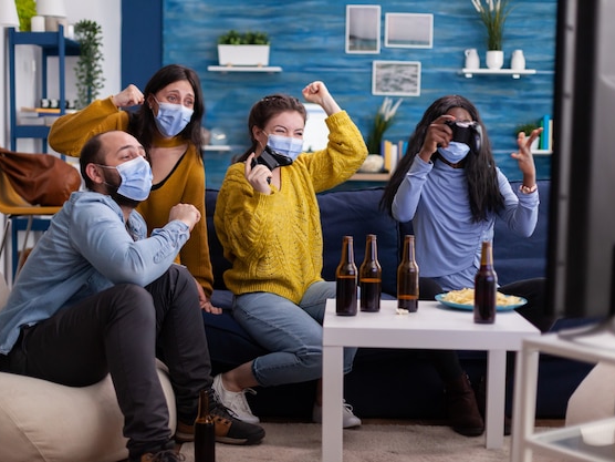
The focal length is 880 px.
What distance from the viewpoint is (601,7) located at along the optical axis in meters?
1.15

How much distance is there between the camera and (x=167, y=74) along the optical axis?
2.89 meters

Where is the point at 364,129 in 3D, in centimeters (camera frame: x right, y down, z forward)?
(42, -75, 647)

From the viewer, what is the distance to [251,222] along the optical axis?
2.78 metres

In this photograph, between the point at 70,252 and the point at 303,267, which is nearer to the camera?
the point at 70,252

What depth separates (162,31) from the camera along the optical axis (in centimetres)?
649

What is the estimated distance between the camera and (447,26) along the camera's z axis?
6462 mm

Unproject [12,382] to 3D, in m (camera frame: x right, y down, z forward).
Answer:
(-0.74, 0.38, 2.19)

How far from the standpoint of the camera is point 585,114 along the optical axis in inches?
45.8

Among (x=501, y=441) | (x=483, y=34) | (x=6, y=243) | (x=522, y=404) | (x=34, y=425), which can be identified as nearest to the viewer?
(x=522, y=404)

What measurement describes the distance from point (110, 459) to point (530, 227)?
5.27 ft

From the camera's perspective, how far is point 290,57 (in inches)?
255

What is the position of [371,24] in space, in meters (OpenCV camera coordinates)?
(0.47, -1.51, 6.44)

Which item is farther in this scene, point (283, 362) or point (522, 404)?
point (283, 362)

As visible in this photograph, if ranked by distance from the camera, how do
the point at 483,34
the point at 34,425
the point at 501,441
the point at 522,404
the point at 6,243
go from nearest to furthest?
the point at 522,404 → the point at 34,425 → the point at 501,441 → the point at 6,243 → the point at 483,34

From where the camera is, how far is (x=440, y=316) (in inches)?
93.4

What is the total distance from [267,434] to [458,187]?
1.07 meters

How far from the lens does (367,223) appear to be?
3290 millimetres

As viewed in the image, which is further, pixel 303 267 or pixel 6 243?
pixel 6 243

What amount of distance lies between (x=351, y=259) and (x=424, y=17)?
435 centimetres

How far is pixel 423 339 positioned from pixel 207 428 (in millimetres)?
577

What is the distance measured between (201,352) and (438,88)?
440 cm

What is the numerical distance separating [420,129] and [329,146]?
0.33 meters
